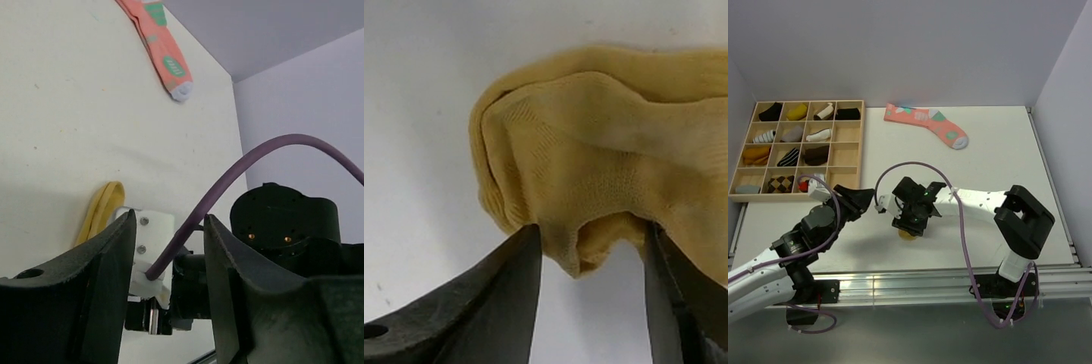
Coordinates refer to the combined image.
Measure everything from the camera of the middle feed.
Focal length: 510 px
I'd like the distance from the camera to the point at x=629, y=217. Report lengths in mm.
148 millimetres.
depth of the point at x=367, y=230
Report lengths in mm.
186 millimetres.
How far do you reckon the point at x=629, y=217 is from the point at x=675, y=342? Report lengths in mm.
73 millimetres.
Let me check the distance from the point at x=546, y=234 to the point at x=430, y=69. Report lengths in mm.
59 millimetres.
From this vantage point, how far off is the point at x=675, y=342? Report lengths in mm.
77 millimetres.
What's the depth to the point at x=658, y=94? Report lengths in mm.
131 millimetres.
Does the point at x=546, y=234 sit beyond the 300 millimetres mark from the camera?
No.
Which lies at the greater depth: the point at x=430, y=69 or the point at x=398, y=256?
The point at x=398, y=256.
